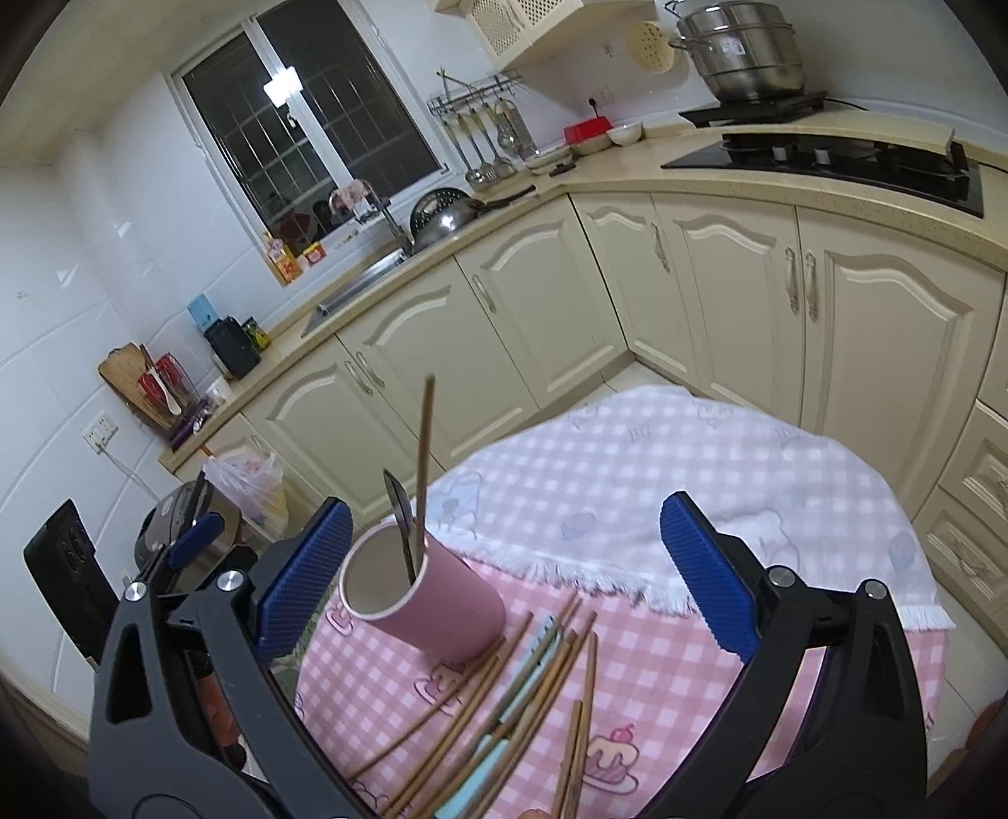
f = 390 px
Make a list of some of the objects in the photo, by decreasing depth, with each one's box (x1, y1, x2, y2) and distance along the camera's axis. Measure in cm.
white bowl: [524, 145, 573, 175], 144.7 cm
red box: [564, 116, 612, 145], 139.6 cm
white bowl: [572, 133, 612, 156], 139.2 cm
white bowl: [607, 122, 643, 146], 129.6 cm
white plastic bag: [203, 440, 289, 541], 103.3 cm
wooden chopstick: [445, 590, 581, 782], 26.3 cm
pink cup: [338, 522, 505, 663], 23.1 cm

